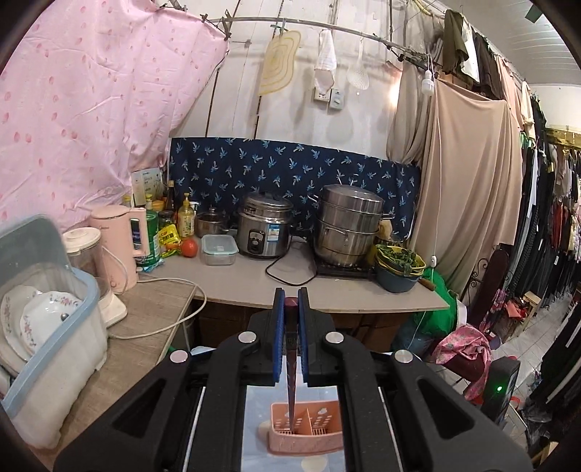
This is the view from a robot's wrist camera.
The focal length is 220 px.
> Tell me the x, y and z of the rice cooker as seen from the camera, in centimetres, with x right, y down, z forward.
(-10.7, -8.3, 91.9)
